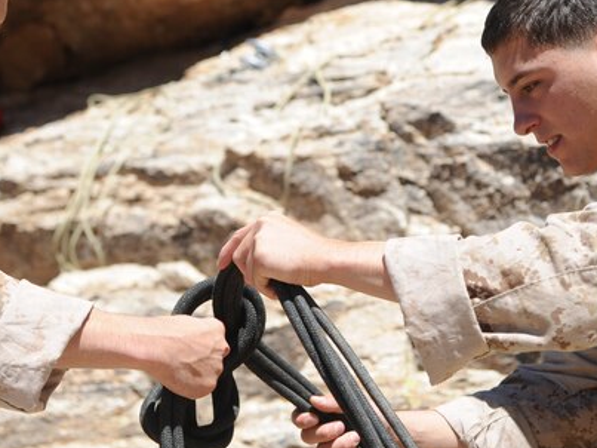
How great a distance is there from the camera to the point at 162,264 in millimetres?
4880

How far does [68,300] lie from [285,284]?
1.40 ft

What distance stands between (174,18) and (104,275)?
1908 millimetres

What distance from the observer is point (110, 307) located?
4.67m

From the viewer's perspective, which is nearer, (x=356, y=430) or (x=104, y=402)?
(x=356, y=430)

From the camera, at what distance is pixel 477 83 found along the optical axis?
15.0 ft

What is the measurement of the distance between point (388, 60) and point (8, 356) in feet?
10.6

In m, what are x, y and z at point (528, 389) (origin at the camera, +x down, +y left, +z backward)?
(0.34, -0.48, -2.54)

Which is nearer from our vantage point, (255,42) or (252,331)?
(252,331)

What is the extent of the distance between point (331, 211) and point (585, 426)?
2204 mm

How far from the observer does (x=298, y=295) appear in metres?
2.31

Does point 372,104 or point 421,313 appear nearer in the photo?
point 421,313

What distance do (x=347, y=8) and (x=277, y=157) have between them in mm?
1240

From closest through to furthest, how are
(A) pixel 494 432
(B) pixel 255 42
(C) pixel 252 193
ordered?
(A) pixel 494 432 < (C) pixel 252 193 < (B) pixel 255 42

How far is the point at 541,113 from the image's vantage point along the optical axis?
7.82ft

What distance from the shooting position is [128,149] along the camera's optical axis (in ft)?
17.3

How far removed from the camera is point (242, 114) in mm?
5164

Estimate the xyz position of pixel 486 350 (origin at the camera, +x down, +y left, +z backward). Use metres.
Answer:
(0.22, -0.33, -2.13)

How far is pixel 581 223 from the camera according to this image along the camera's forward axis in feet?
6.78

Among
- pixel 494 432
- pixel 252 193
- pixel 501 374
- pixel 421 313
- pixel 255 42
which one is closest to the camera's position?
pixel 421 313

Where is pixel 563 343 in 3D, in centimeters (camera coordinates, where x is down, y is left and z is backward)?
(20, -45, -206)

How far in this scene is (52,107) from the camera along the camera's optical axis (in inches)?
249

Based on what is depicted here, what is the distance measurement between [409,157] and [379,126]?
21 centimetres
